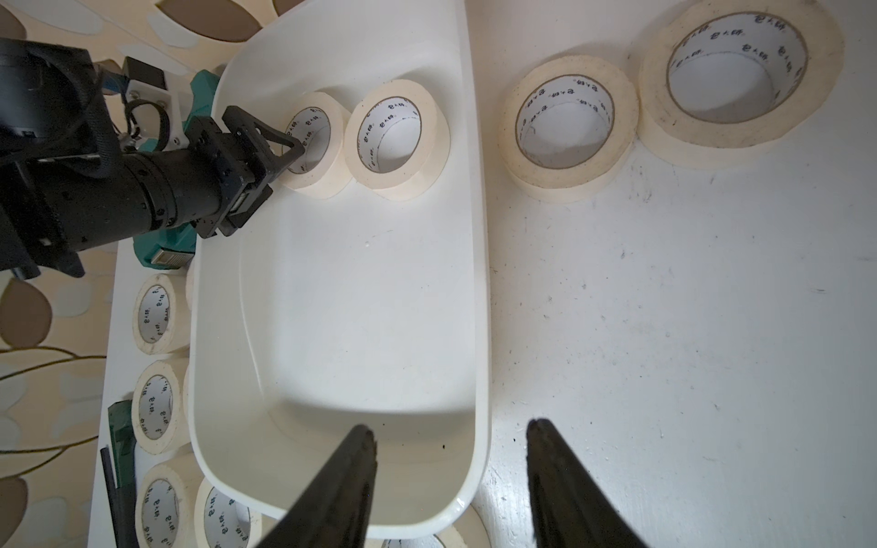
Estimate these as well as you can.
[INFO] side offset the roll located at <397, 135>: Left 0.057 m.
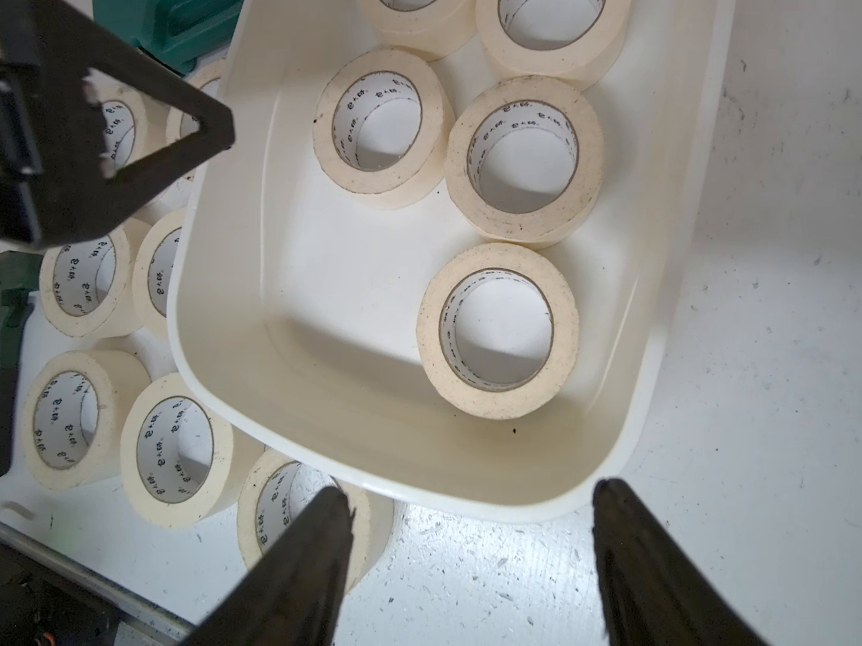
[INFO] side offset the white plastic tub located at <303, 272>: Left 0.144 m.
